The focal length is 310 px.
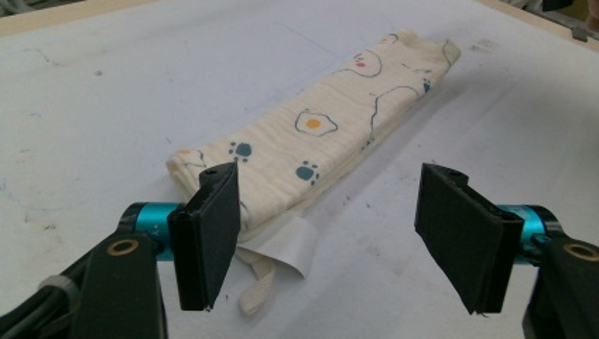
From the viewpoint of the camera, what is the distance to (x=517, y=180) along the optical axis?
24.2 cm

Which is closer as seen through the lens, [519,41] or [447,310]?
[447,310]

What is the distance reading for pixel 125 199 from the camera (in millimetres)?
185

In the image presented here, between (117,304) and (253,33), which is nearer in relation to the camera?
(117,304)

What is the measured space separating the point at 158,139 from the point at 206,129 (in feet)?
0.11

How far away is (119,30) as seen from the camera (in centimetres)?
29.8

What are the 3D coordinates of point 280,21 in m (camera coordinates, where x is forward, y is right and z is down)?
(0.351, -0.022, -0.170)

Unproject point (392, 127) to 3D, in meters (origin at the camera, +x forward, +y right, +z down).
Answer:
(0.250, 0.075, -0.034)

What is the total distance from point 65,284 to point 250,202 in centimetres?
9.7

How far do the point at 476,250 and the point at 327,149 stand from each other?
0.428 ft

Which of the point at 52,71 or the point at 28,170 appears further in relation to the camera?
the point at 52,71

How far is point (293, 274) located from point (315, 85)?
149 mm

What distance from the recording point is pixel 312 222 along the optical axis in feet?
0.63

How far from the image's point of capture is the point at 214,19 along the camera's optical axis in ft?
1.10

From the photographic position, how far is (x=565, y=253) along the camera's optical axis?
0.208ft

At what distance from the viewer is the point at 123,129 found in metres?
0.22

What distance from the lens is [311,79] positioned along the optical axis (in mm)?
289
